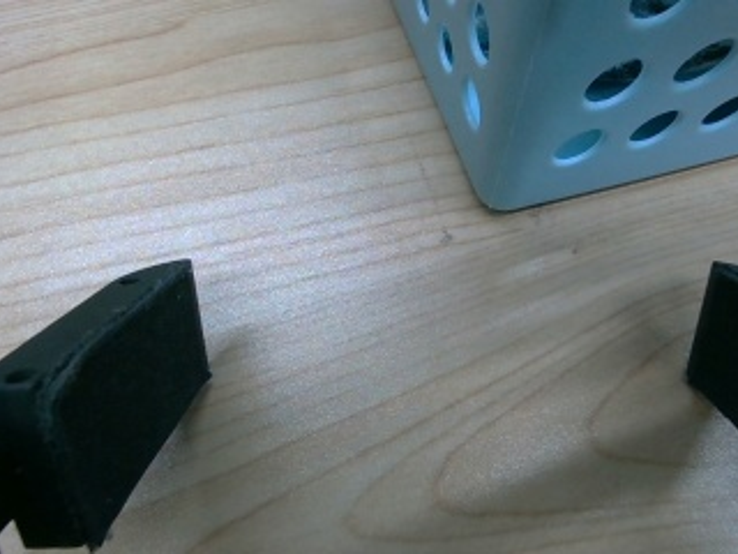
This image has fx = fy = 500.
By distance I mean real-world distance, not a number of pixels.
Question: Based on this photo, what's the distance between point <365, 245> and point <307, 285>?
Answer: about 1.4 centimetres

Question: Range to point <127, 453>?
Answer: about 6.7 centimetres

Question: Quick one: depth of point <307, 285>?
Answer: about 9.9 centimetres

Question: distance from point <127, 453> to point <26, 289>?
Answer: about 5.3 centimetres

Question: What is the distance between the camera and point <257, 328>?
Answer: about 9.6 centimetres

